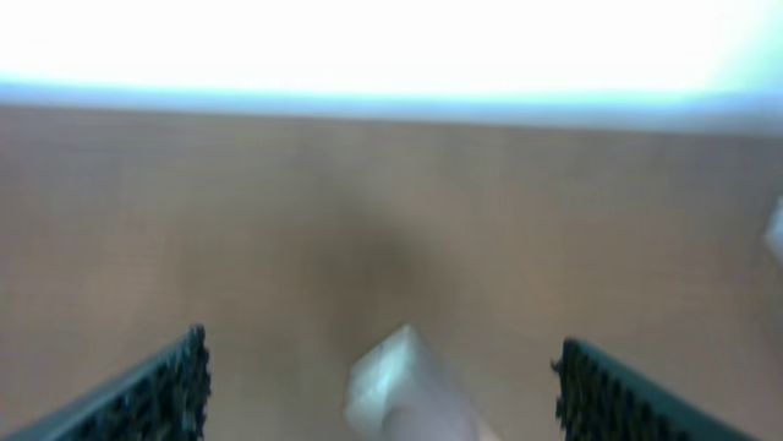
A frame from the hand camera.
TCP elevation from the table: 0.31 m
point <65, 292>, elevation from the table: 0.00 m
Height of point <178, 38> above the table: 0.09 m
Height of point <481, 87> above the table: 0.04 m
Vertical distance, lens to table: 0.41 m
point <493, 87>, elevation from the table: 0.04 m
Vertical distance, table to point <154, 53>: 0.07 m
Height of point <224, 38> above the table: 0.10 m
